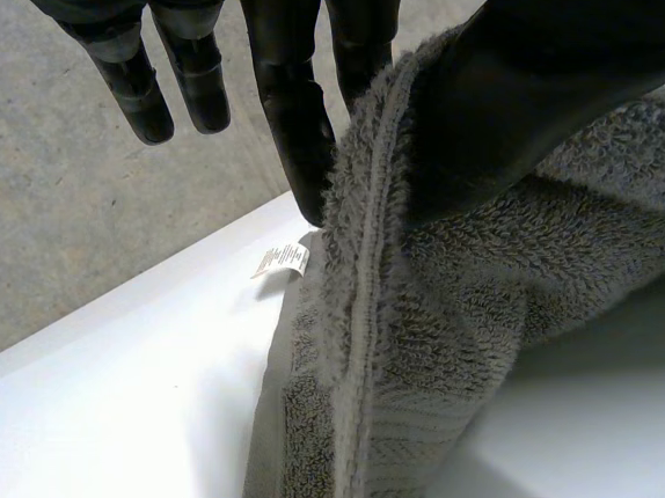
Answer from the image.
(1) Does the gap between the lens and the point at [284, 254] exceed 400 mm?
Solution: Yes
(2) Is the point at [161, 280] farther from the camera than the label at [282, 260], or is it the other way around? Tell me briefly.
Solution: Probably the point at [161, 280].
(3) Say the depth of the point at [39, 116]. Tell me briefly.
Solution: 559 mm from the camera.
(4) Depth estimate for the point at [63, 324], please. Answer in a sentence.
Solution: The camera is 570 mm from the point at [63, 324].
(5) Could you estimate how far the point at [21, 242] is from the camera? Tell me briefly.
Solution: Approximately 568 mm.
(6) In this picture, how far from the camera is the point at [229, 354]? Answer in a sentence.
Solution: Its depth is about 378 mm.
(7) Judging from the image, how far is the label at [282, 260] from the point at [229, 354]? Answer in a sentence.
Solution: It's about 136 mm.
